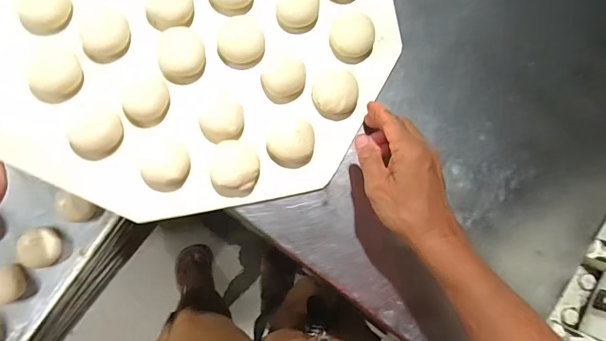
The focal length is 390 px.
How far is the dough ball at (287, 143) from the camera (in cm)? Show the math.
Edges: (290, 119), (290, 168)
Physical size ~ 5.2 cm
Apparent size = 168 - 119 = 49 px
Depth = focal length * physical size / apparent size = 390 * 5.2 / 49 = 41.4 cm
